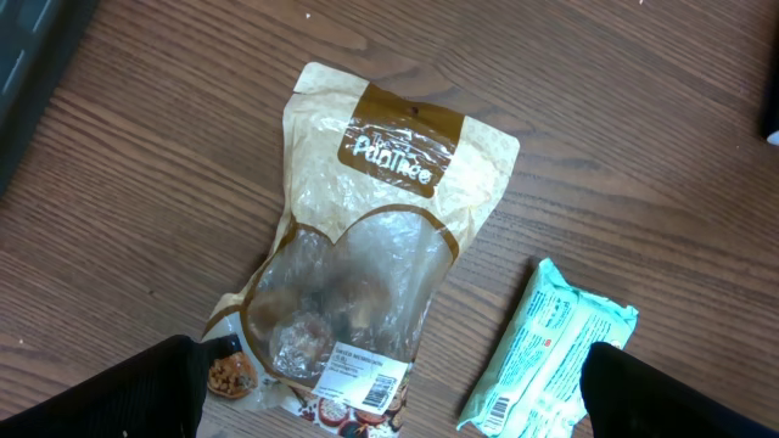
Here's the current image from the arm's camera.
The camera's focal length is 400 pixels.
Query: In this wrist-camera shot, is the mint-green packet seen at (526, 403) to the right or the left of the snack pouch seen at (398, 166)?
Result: Right.
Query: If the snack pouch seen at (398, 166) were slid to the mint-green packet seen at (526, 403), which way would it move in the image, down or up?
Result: Down.
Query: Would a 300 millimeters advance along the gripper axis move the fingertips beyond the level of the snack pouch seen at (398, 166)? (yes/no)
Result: Yes.
